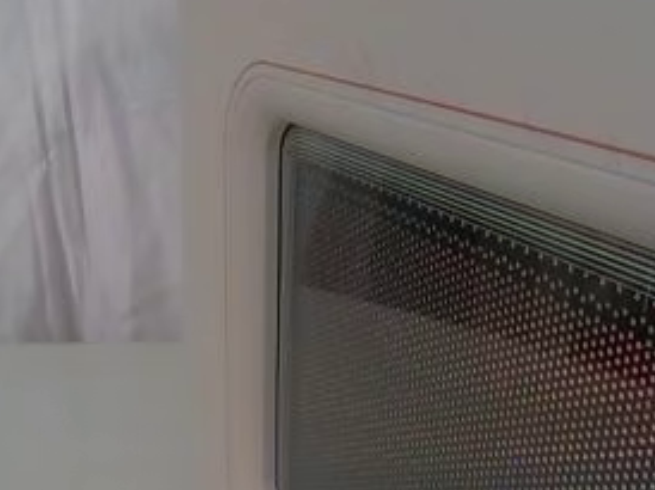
depth reading for the surface at 29,170	66.8 centimeters
the surface at 539,149 observed depth	18.3 centimeters
the surface at 491,452 range from camera	21.6 centimeters
3D distance between the surface at 273,280 and the surface at 29,170	42.4 centimeters
the surface at 321,46 z distance from camera	23.9 centimeters
the surface at 273,280 depth estimate	29.4 centimeters
